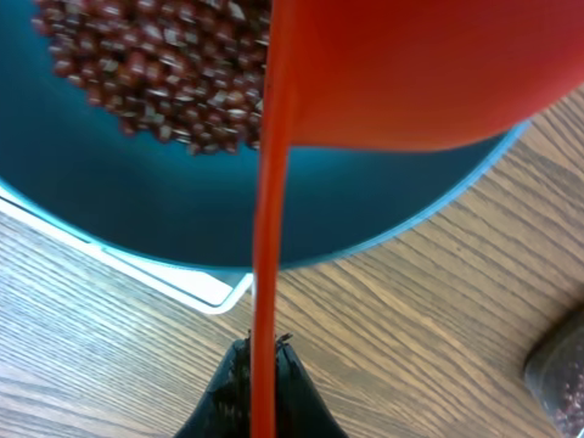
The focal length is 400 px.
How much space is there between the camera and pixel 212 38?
12.4cm

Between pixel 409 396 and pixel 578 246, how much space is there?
0.14 m

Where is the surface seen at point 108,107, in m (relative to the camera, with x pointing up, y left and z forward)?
(0.037, 0.061, 0.128)

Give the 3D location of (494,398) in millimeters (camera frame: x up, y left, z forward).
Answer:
(-126, -142, 283)

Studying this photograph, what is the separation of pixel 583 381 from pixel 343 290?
5.67 inches

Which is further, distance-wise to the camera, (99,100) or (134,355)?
(134,355)

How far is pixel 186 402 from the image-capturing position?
0.24 metres

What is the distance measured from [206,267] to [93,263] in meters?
0.13

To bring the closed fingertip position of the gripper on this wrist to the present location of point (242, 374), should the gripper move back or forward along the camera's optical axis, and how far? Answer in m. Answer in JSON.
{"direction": "back", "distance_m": 0.021}

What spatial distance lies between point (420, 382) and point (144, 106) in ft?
0.80

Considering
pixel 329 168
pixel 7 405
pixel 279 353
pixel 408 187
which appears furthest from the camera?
pixel 7 405

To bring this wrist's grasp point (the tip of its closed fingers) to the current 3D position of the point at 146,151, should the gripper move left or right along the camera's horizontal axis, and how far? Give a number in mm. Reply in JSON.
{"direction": "left", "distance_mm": 45}

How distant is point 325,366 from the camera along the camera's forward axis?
0.25 meters

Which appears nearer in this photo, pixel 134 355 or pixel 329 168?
pixel 329 168

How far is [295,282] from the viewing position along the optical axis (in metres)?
0.23

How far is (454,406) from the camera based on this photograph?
28.0 cm

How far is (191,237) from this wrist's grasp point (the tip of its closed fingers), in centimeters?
4.0

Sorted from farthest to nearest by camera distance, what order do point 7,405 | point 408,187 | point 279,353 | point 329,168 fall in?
point 7,405, point 329,168, point 408,187, point 279,353

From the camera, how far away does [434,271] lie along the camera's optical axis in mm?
239

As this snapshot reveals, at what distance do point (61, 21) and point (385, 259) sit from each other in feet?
0.62

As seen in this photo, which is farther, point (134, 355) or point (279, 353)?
point (134, 355)

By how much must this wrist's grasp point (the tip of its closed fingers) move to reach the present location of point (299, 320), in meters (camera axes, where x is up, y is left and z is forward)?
(-0.026, -0.010, 0.142)

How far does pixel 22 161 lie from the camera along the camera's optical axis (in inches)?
3.78

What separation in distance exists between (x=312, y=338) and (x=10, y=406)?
0.613 feet

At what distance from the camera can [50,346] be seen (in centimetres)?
21.7

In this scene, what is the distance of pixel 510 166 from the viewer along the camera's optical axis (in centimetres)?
22.2

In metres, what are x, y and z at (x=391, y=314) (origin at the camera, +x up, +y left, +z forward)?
(-0.058, -0.060, 0.245)
